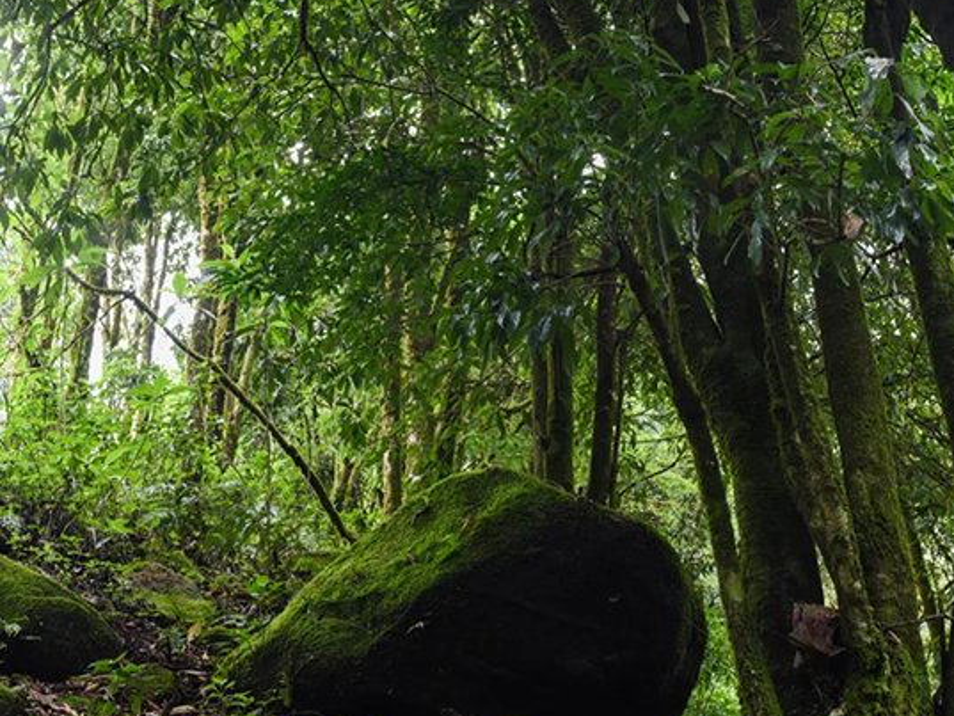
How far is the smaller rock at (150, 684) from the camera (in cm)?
546.1
